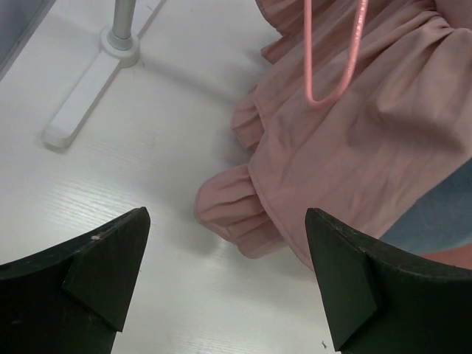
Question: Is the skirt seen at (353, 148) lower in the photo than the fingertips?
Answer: No.

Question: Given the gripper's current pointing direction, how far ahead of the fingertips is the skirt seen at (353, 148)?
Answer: Approximately 9.2 cm.

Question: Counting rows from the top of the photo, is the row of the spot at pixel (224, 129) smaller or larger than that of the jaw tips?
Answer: The row number is smaller for the spot at pixel (224, 129).

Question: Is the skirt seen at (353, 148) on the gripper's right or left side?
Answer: Should be right.

